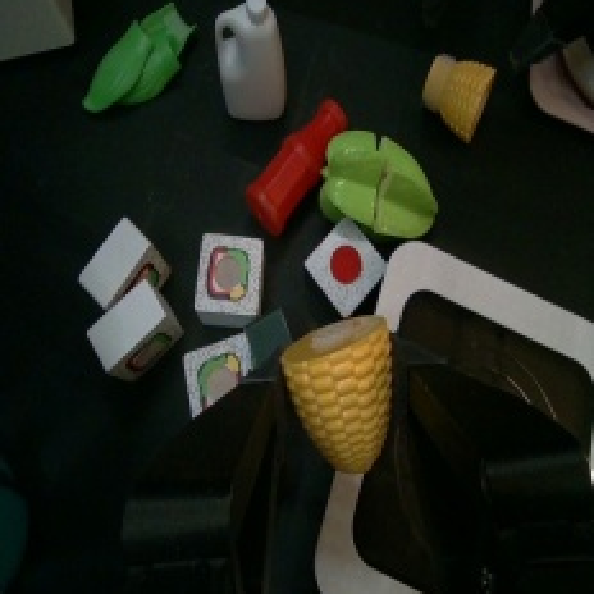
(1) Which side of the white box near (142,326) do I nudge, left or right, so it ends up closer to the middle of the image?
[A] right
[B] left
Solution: B
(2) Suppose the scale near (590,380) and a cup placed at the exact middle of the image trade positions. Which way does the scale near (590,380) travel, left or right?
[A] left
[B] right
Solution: A
